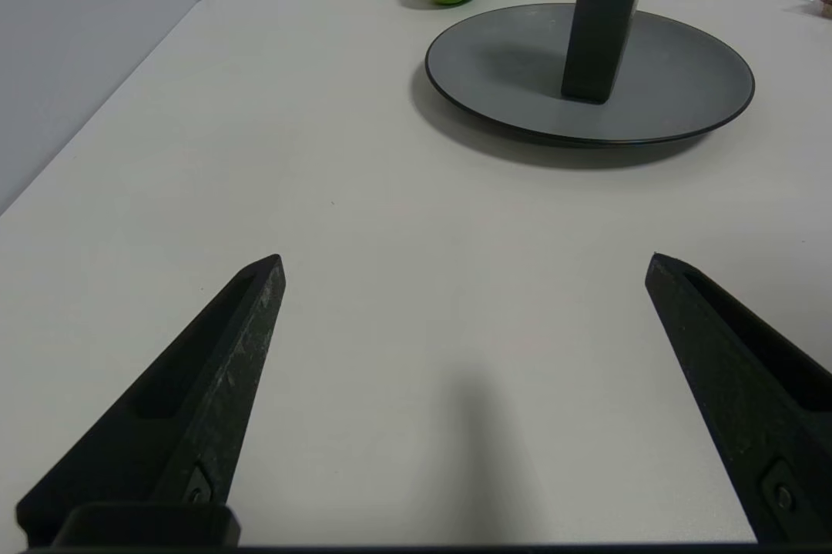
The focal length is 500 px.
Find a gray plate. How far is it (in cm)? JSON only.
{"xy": [496, 56], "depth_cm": 39.3}
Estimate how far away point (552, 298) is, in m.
0.236
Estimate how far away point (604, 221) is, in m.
0.270
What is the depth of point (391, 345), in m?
0.221
